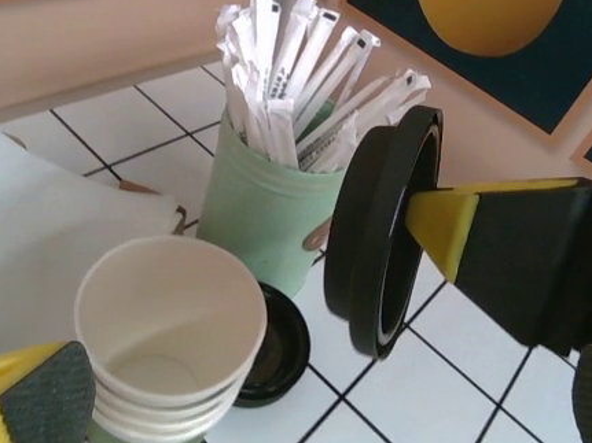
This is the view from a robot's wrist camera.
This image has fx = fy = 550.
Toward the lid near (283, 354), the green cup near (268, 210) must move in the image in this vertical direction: down.
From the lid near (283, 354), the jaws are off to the right as seen in the photo.
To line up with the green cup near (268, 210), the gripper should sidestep left.
